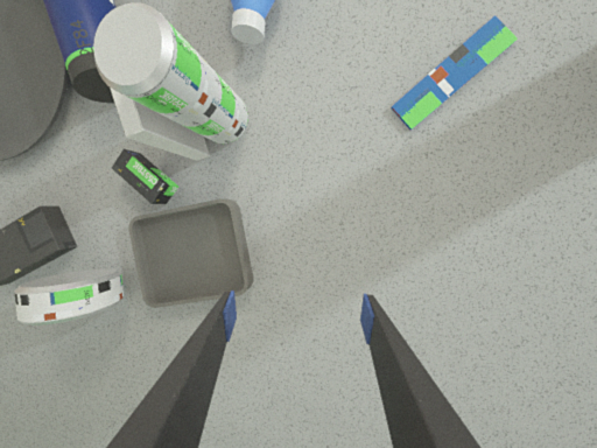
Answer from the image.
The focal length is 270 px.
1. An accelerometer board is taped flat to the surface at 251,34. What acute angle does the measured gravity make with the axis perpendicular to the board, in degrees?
90°.
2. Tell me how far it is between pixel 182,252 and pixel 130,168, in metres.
0.103 meters.
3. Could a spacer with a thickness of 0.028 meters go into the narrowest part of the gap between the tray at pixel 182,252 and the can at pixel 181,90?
Yes.
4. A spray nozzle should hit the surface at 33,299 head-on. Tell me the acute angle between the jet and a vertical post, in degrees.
8°.
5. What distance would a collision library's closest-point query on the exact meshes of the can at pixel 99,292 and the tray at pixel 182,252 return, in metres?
0.018 meters.
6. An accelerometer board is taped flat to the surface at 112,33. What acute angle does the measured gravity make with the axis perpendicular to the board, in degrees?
0°.
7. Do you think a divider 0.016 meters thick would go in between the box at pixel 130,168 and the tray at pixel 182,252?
No.
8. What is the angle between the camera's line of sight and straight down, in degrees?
10°.
